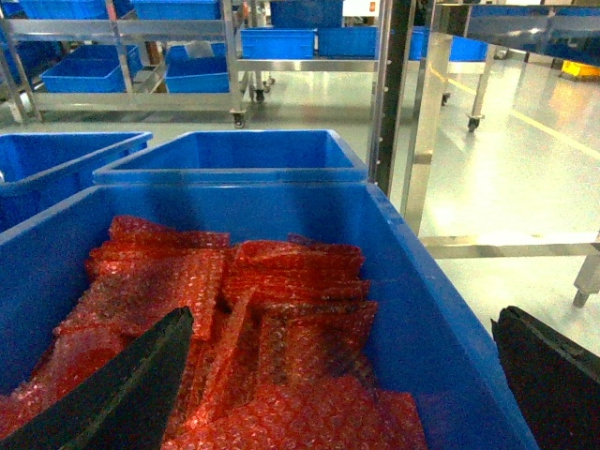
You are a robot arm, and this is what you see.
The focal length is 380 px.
Q: How far is the spot at pixel (151, 317) from me, looking through this camera? Use mm.
A: 326 mm
Q: Between the blue crate at (427, 309) and the spot at pixel (312, 235), which is at greater depth? (Use "missing" if it's out of view.)
A: the spot at pixel (312, 235)
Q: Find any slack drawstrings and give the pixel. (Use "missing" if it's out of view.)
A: missing
